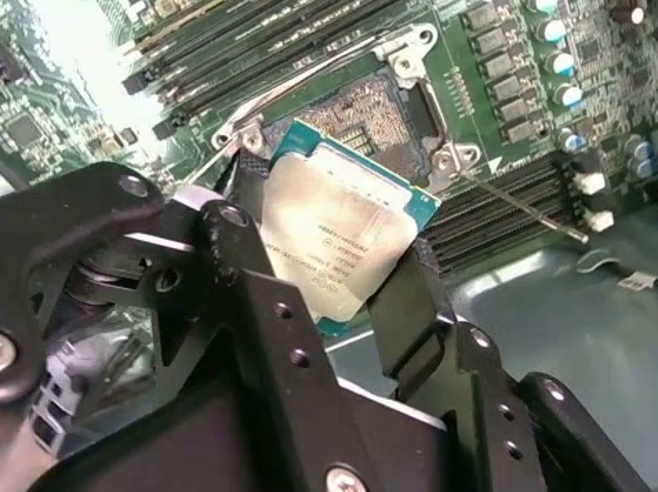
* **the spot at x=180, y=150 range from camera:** 24 centimetres
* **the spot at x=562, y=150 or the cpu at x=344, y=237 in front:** the cpu at x=344, y=237
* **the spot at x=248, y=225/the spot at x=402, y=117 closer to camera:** the spot at x=248, y=225
